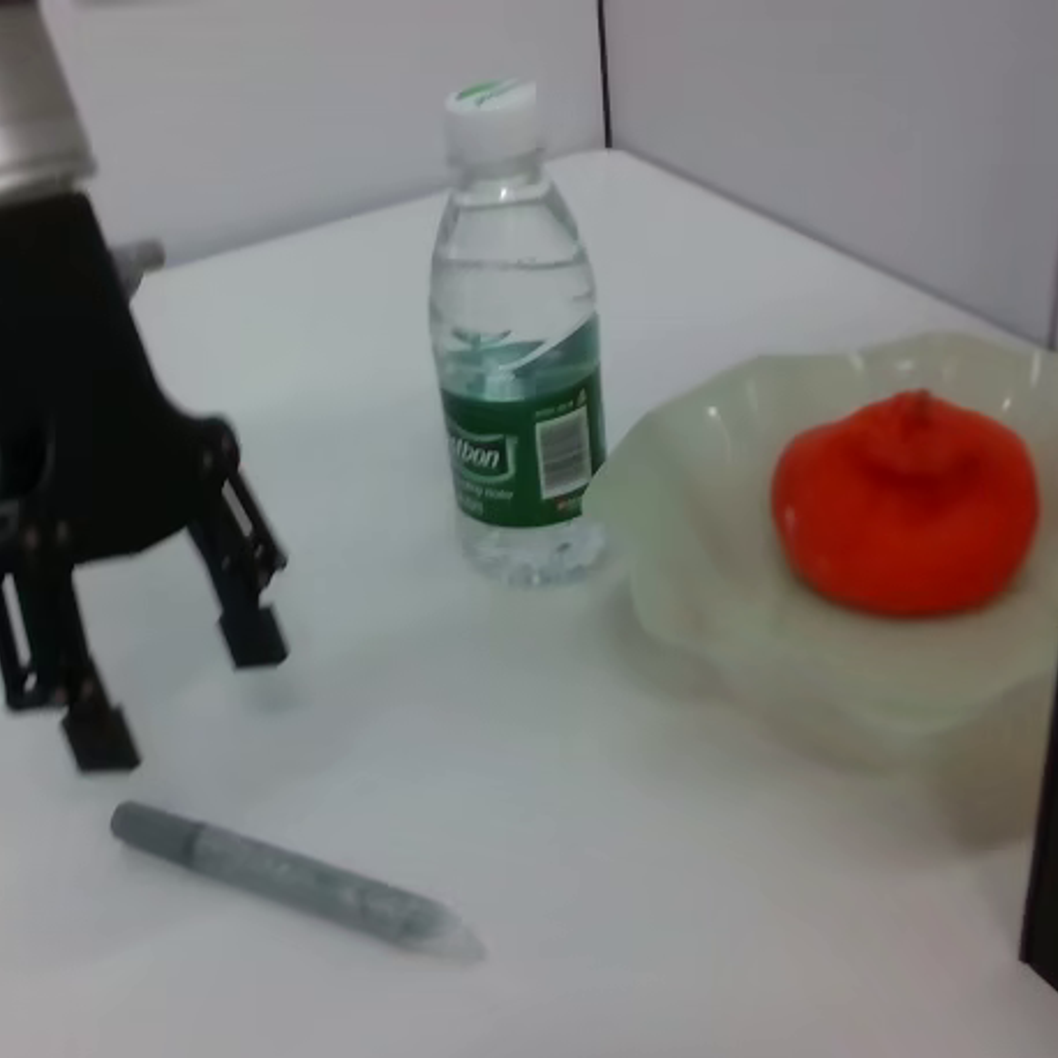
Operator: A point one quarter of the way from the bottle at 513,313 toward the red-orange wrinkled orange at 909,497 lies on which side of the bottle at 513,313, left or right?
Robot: right
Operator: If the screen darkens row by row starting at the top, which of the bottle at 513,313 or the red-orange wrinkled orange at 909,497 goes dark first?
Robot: the bottle
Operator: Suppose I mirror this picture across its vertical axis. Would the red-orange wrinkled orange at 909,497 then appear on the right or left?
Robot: left
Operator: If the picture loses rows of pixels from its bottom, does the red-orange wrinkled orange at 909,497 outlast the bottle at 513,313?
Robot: no
